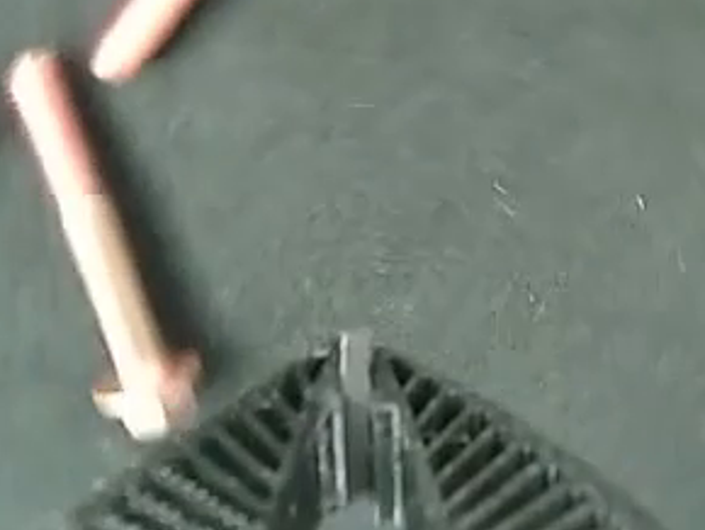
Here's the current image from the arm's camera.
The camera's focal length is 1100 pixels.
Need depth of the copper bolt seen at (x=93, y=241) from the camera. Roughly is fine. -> around 0.23 m
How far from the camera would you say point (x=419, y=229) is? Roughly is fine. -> around 0.23 m
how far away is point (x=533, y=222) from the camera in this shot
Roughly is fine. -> around 0.22 m
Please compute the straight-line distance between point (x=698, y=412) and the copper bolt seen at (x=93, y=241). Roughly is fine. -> around 0.14 m
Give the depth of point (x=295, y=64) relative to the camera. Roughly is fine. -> around 0.21 m
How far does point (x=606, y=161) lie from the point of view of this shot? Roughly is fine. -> around 0.21 m
